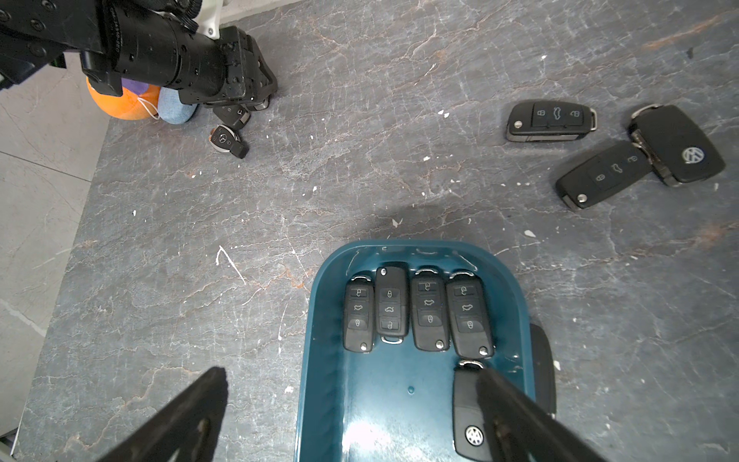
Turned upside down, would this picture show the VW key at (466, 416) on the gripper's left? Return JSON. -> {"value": "yes"}
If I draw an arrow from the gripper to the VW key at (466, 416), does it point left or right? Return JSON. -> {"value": "right"}
